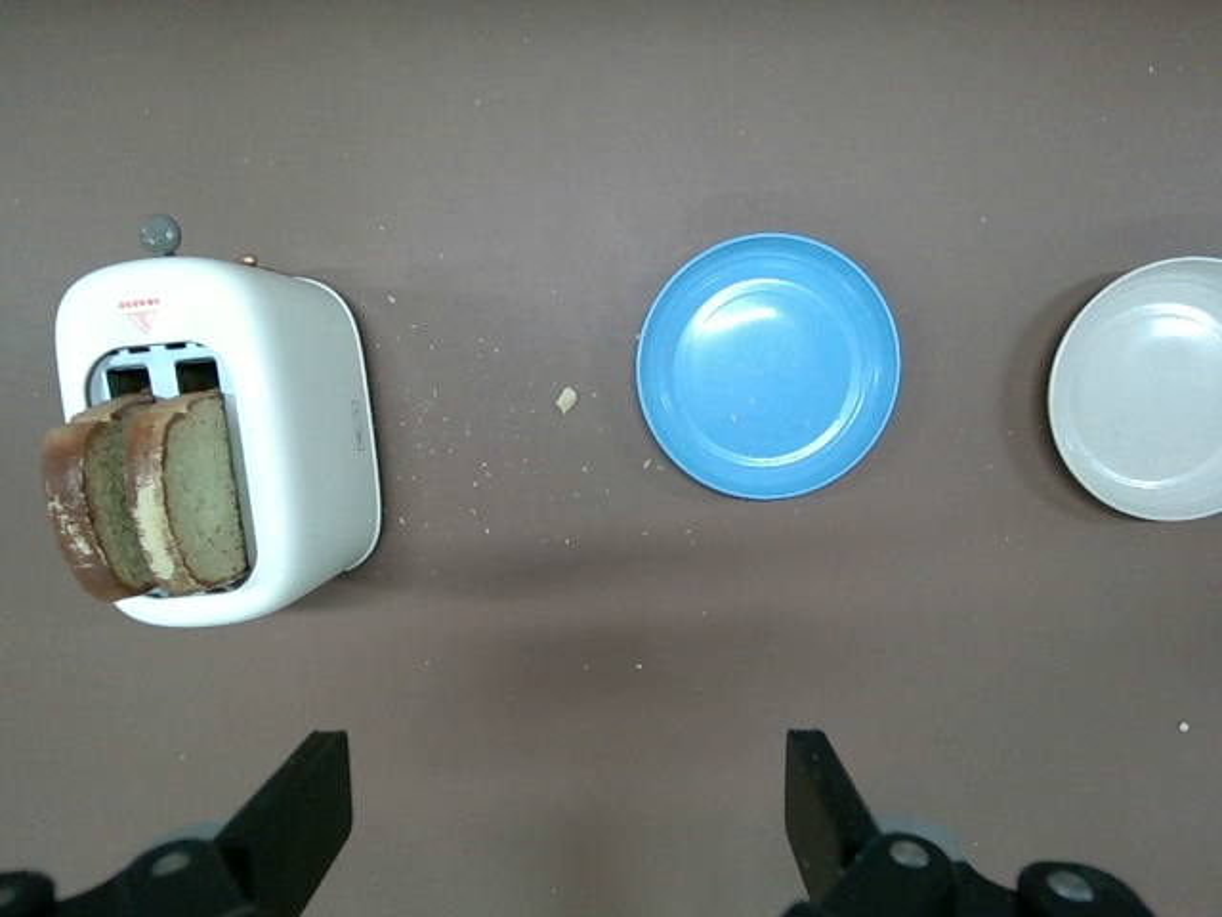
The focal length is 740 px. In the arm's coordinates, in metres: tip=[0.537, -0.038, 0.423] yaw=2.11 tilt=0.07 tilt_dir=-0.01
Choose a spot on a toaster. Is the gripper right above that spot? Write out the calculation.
Toaster: at (316, 440)
Going straight down, the gripper lands at: (624, 464)
Offset right in the image ≈ -0.195 m
Offset up in the image ≈ 0.037 m
Image right, in the arm's axes = (cos(yaw), sin(yaw)) = (cos(2.11), sin(2.11)) = (-0.513, 0.858)
Image up, in the arm's axes = (-sin(yaw), cos(yaw)) = (-0.858, -0.513)
Move = offset right × image right + offset up × image up = -0.195 × (-0.513, 0.858) + 0.037 × (-0.858, -0.513) = (0.068, -0.186) m
Target = tip + move = (0.537, -0.038) + (0.068, -0.186) = (0.605, -0.224) m
Distance to move = √(0.068² + (-0.186)²) = 0.198 m
Lined up (within 0.02 m)? 0.198 ≥ 0.02, so no
